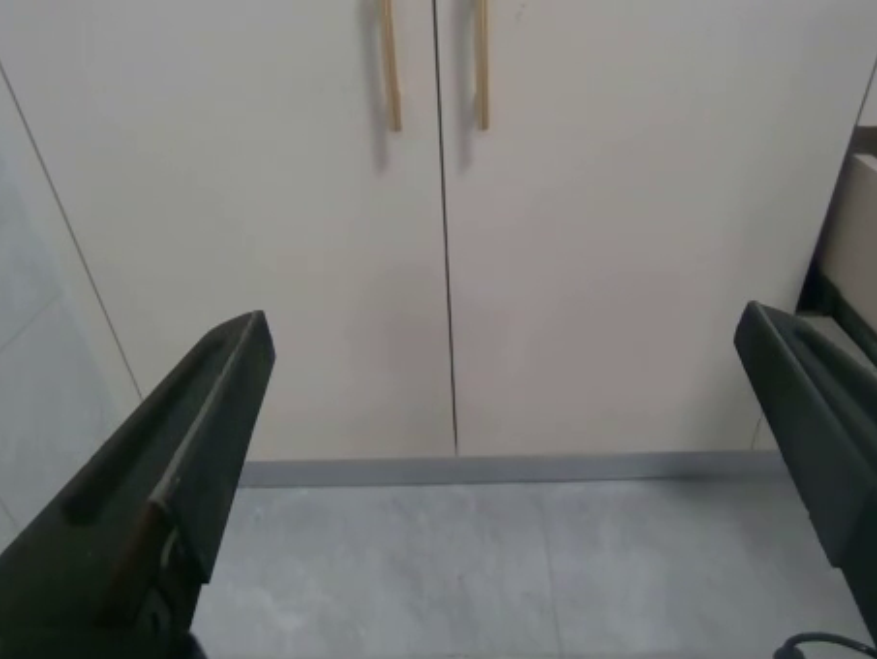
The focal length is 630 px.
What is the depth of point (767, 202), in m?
0.682
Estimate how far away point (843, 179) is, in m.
0.677
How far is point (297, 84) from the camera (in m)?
0.594
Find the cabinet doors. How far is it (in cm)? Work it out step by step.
Position in the image: (434, 175)
Opposite edges: (74, 235), (441, 216)
Size in pixels = sqrt((441 - 74)^2 + (235 - 216)^2) = 367 px
Real size: about 39.7 cm
Distance from the camera = focal length * real size / size in pixels = 630 * 39.7 / 367 = 68.1 cm
